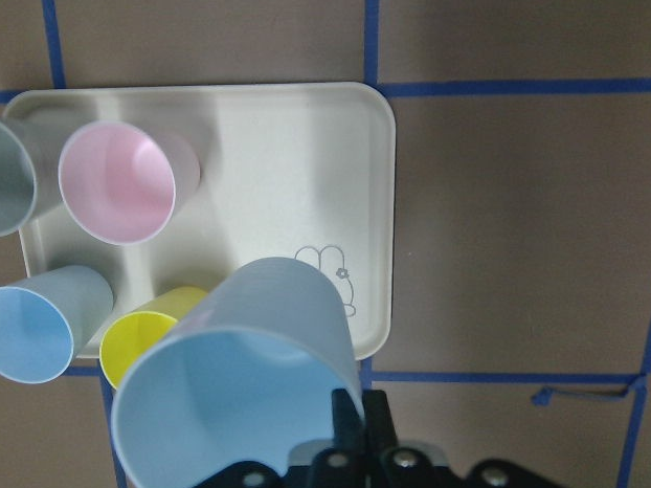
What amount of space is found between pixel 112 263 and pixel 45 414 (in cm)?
17.5

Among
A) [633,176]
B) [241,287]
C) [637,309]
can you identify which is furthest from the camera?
[637,309]

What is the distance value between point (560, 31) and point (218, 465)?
1.166 ft

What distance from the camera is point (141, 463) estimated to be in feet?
0.483

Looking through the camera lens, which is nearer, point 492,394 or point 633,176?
point 633,176

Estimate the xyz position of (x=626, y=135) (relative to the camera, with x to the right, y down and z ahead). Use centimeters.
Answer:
(22.6, -8.2, 36.3)

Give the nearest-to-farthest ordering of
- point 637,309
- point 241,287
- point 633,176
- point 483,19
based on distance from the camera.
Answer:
point 241,287 < point 483,19 < point 633,176 < point 637,309

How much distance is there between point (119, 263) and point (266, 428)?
0.924 ft

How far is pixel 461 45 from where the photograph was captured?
0.353 meters

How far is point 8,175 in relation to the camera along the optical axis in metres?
0.351

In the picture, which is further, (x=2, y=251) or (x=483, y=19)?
(x=2, y=251)

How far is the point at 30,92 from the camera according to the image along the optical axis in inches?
14.78

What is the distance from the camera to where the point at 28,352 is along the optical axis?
1.193ft

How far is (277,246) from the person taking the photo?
1.328ft

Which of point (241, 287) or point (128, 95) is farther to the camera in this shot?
point (128, 95)

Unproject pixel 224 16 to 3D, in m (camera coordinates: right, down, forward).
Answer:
(-0.074, -0.168, 0.358)

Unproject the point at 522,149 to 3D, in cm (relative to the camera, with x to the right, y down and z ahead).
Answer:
(15.1, -7.3, 37.1)

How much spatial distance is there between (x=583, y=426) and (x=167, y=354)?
0.409 meters

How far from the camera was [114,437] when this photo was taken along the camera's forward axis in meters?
0.141

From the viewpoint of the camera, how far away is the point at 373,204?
38.8 cm

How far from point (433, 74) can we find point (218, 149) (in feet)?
0.573

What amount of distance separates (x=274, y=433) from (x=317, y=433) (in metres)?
0.017

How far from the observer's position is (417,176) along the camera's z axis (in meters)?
0.382
